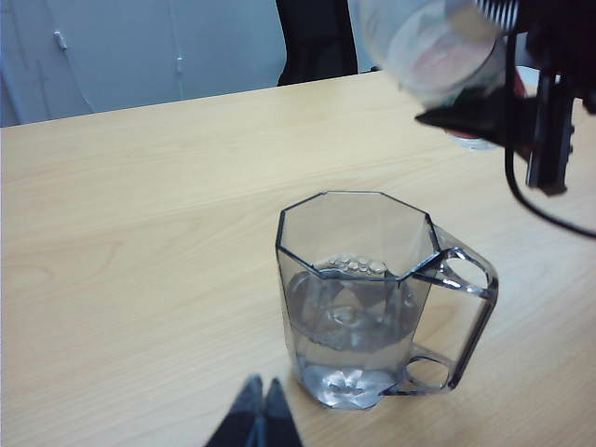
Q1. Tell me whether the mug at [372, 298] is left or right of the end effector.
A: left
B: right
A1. B

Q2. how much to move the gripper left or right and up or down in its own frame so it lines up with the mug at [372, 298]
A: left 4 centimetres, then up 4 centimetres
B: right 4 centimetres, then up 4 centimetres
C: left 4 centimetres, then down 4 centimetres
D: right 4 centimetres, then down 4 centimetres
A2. D

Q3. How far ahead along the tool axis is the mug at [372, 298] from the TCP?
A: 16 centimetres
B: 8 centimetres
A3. B

